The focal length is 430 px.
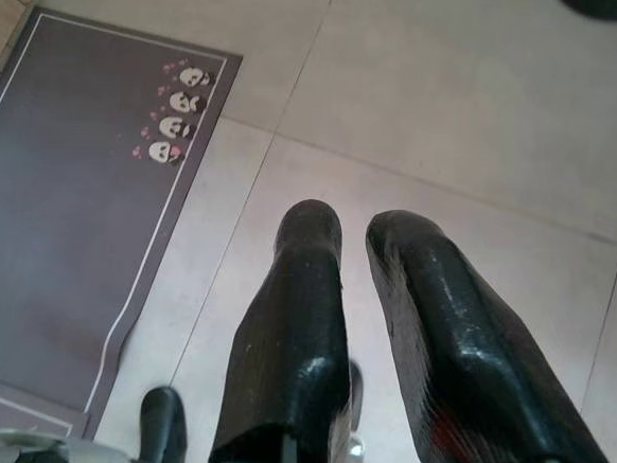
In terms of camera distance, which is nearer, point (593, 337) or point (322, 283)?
point (322, 283)

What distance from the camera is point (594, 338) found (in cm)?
63.8

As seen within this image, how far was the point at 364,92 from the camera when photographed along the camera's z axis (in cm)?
74.1

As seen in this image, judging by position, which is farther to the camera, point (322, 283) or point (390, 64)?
point (390, 64)

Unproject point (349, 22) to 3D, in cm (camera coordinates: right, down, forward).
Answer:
(7.5, -38.5, 77.2)

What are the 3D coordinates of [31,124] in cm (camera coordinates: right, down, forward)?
(-53.7, -20.8, 82.3)

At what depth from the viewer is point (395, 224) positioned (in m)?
0.085

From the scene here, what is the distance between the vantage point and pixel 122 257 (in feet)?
2.405

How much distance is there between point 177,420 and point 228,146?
0.452 m

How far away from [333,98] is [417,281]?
722 mm

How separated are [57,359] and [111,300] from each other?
0.129m

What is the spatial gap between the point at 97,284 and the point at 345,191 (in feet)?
1.474

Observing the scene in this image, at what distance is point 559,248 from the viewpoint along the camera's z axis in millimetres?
664

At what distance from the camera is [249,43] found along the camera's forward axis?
78.6cm

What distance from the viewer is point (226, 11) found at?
2.650 feet

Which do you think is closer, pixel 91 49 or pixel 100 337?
pixel 100 337

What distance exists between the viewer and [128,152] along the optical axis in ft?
2.537

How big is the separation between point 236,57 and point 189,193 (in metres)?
0.269

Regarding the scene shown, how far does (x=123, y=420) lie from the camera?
0.686m

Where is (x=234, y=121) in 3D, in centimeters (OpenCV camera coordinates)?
(-13.1, -19.8, 75.8)

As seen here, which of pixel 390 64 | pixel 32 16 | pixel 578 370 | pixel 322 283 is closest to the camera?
pixel 322 283

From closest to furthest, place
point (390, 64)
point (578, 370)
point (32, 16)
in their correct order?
point (578, 370) < point (390, 64) < point (32, 16)

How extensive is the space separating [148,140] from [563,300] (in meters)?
0.742
